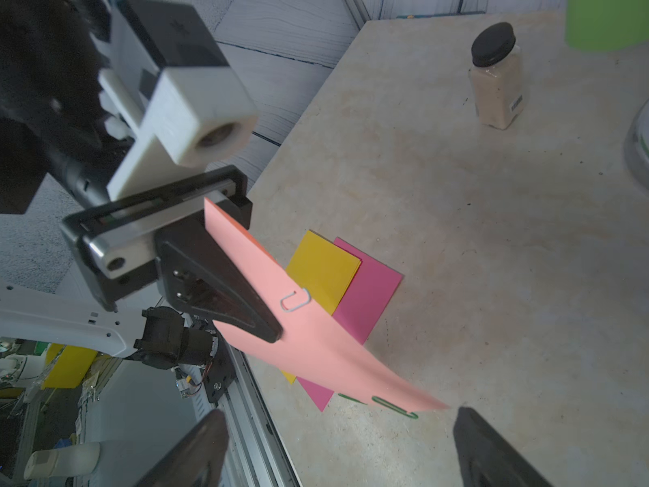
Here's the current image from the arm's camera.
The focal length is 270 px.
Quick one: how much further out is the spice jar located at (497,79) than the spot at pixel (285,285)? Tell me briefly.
About 17.0cm.

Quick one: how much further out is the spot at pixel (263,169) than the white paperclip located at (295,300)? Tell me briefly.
About 60.1cm.

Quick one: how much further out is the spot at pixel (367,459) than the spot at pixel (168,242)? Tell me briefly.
About 16.4cm.

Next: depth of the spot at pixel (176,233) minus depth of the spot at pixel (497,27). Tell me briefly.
Looks like -15.4cm.

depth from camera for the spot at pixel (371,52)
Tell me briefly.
Approximately 61.8cm.

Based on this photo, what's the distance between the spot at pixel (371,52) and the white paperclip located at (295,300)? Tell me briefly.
Somewhere around 64.9cm.

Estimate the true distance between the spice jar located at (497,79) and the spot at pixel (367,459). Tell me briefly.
Around 43.1cm, point to point.

